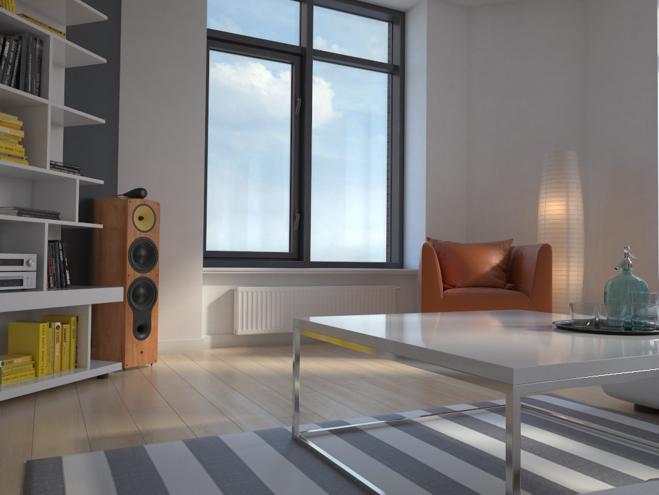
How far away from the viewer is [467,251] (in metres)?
4.28

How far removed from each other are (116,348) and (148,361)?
219 mm

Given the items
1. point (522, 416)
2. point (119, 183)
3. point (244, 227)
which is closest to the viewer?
point (522, 416)

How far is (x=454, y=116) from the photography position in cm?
515

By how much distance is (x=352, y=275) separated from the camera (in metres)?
4.82

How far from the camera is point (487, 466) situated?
1.79 metres

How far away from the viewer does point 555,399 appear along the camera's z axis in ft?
8.87

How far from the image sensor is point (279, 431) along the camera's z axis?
2136mm

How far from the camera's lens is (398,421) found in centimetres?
224

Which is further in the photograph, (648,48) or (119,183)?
(648,48)

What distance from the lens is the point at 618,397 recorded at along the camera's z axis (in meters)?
2.54

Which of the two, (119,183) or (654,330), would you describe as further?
(119,183)

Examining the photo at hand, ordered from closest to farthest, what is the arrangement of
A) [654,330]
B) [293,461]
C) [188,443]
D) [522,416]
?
[654,330], [293,461], [188,443], [522,416]

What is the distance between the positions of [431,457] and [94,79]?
10.2ft

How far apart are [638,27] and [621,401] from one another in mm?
3175

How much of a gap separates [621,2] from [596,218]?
5.70 ft

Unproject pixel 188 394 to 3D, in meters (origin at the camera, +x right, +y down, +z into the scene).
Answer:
(-0.69, 0.71, 2.78)

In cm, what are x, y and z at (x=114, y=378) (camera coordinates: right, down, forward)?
(-118, 72, 313)

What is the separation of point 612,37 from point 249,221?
11.0 feet

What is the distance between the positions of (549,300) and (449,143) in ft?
6.12

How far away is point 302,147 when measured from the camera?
492cm

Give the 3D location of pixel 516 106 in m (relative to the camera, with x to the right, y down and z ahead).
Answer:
(1.66, -1.26, 5.07)

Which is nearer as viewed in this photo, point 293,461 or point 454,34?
point 293,461
